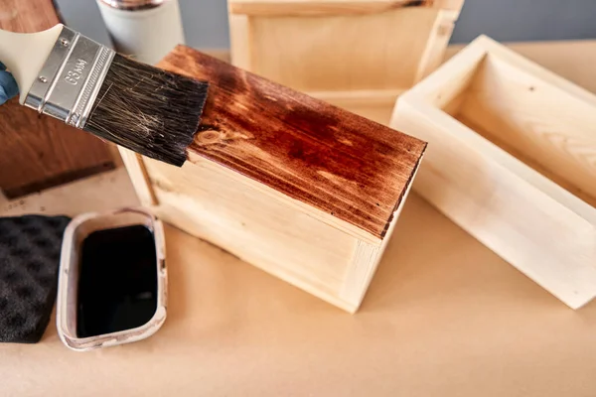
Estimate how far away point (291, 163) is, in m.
0.492
